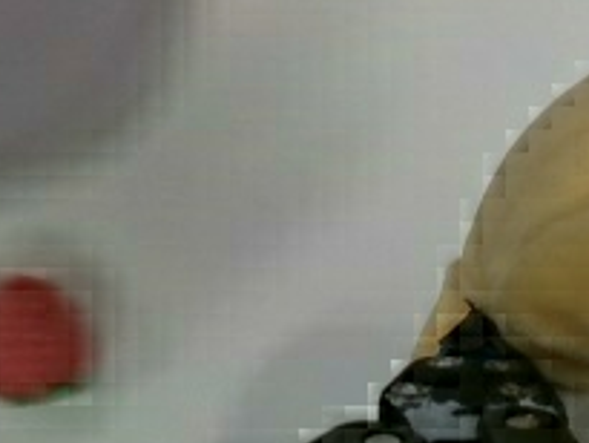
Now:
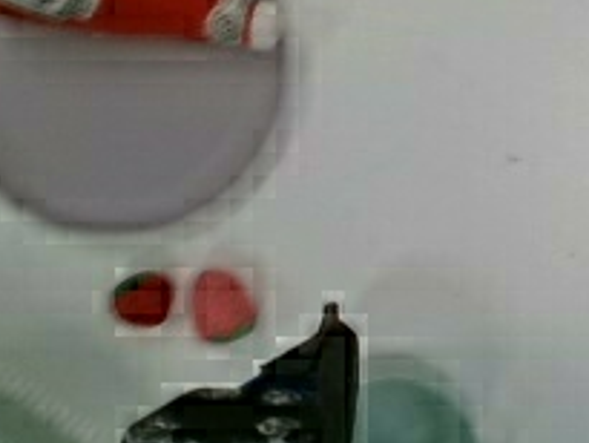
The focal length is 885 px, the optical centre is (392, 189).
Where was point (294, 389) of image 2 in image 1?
on the gripper
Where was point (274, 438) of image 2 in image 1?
on the gripper
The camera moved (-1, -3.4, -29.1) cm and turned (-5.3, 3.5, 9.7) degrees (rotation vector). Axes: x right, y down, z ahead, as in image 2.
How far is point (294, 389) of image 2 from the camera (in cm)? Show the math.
Match in image 1: it moves with the camera, so can't triangulate
Estimated depth: about 12.3 cm
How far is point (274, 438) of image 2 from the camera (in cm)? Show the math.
Match in image 1: it moves with the camera, so can't triangulate
Estimated depth: about 10.8 cm
